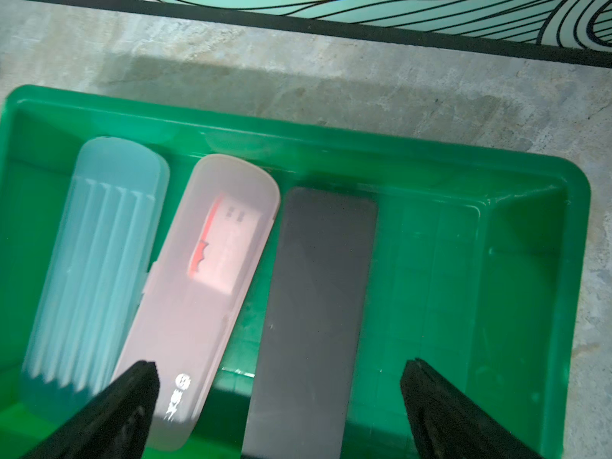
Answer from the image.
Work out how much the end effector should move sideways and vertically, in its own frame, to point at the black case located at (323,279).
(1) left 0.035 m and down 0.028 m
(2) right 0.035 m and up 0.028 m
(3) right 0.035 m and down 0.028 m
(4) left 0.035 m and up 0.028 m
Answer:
3
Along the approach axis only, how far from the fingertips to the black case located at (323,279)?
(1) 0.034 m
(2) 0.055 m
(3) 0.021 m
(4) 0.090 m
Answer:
4
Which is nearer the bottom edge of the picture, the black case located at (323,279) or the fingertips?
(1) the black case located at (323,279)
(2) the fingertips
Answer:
2
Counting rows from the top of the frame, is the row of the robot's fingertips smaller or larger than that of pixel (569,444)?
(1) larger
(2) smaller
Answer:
2
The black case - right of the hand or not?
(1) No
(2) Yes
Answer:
2
